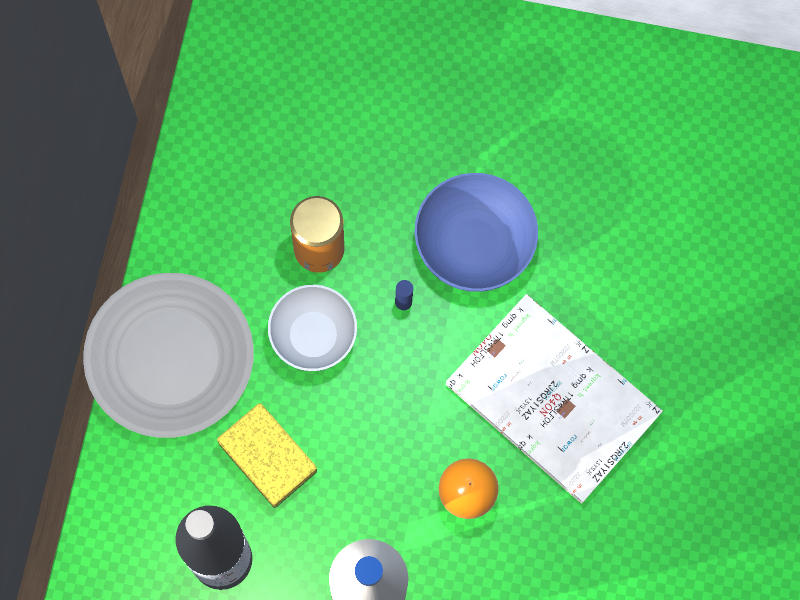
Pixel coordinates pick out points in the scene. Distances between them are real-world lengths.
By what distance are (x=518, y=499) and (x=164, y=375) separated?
0.48 meters

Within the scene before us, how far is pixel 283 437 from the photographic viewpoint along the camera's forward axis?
2.20 metres

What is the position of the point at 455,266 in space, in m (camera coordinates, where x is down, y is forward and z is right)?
(-0.044, 2.287, 0.072)

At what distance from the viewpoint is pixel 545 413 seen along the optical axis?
2226 millimetres

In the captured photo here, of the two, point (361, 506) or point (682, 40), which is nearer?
point (361, 506)

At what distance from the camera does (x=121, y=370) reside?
2243 mm

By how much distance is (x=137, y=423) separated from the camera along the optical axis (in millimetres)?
2211

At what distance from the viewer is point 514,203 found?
2.29m

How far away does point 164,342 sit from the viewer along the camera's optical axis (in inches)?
88.74

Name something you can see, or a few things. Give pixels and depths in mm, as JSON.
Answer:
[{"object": "bowl", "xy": [476, 232], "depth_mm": 2301}, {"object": "plate", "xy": [168, 355], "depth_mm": 2250}]

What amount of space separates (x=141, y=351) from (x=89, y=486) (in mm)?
183

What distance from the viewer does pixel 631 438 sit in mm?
2219

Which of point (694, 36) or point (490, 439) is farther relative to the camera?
point (694, 36)

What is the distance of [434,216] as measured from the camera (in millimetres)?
2292

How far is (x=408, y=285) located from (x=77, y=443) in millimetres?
1045

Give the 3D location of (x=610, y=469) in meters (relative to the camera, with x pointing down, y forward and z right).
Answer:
(0.213, 2.208, 0.264)

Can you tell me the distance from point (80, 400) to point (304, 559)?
99.8 cm

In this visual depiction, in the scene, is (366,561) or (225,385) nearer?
(366,561)
